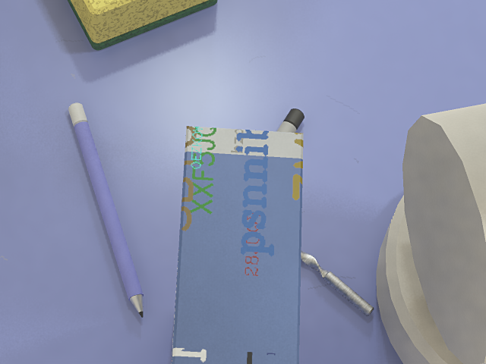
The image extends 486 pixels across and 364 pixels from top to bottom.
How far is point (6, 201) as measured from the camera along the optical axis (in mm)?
635

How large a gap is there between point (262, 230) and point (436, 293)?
0.153 meters

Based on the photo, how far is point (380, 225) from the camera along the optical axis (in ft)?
2.108

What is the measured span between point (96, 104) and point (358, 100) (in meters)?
0.129

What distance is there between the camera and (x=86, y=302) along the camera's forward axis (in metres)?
0.617

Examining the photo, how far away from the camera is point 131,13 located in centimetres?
65.5

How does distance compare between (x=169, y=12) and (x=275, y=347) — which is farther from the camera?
(x=169, y=12)

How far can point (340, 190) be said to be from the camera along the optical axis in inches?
25.55

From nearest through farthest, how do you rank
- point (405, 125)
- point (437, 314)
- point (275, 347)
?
point (275, 347) < point (437, 314) < point (405, 125)

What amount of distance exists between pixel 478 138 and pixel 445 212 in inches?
1.46

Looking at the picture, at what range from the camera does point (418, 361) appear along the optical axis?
1.946ft

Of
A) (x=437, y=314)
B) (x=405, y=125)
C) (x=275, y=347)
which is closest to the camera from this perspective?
(x=275, y=347)

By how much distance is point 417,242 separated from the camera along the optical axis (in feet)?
1.904

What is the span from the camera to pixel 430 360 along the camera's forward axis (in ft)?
1.912

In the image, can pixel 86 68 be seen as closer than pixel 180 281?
No

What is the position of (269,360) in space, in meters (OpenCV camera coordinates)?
(0.008, 0.055, 0.418)

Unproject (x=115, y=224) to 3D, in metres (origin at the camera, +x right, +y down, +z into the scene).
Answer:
(-0.059, 0.019, 0.626)

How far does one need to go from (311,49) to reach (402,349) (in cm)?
16.5

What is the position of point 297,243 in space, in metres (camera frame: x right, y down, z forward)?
(0.017, 0.020, 0.435)

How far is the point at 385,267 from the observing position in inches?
23.71

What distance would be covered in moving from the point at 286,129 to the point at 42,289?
0.139m
